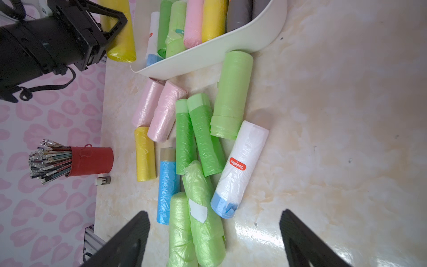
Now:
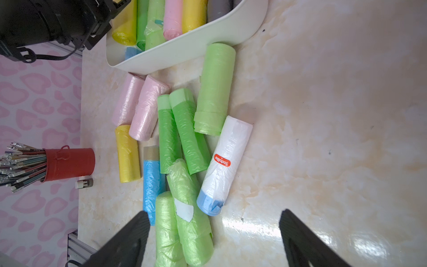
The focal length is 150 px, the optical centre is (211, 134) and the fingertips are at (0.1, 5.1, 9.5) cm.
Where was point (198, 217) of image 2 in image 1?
[211, 219]
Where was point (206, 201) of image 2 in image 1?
[220, 203]
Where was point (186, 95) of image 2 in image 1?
[203, 100]
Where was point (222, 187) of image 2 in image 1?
[237, 190]
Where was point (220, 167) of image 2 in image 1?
[235, 171]
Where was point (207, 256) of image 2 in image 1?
[219, 259]
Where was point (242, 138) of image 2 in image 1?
[258, 143]
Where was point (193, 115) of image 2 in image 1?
[210, 119]
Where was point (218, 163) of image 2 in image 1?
[233, 166]
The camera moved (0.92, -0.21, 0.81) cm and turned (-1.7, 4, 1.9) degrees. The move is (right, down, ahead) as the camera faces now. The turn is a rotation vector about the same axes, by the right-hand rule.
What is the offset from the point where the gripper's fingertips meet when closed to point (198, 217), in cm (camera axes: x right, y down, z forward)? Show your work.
Match in image 1: (211, 219)
Lens distortion: small
With the camera's turn undone = (211, 219) rotated by (1.7, -4, -1.9) degrees = (203, 213)
Disparity in x = 203 − 198 = 5 px, too small to triangulate
Estimated depth ≈ 24.5 cm
Right of the camera ≈ -2.2 cm
Down from the camera ≈ 12.8 cm
Offset = (right, down, depth) − fingertips = (-2.2, 12.8, 24.5) − (0.1, 5.1, 9.5) = (-2.3, 7.7, 15.0) cm
Between the fingers? no
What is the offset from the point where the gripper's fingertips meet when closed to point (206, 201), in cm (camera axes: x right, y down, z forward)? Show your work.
Match in image 1: (220, 203)
Lens distortion: small
With the camera's turn undone = (220, 203) rotated by (1.7, -4, -1.9) degrees = (212, 197)
Disparity in x = 212 − 206 = 6 px, too small to triangulate
Estimated depth ≈ 23.1 cm
Right of the camera ≈ -0.8 cm
Down from the camera ≈ 9.7 cm
Offset = (right, down, depth) − fingertips = (-0.8, 9.7, 23.1) − (0.1, 5.1, 9.5) = (-0.9, 4.6, 13.6) cm
Between the fingers? no
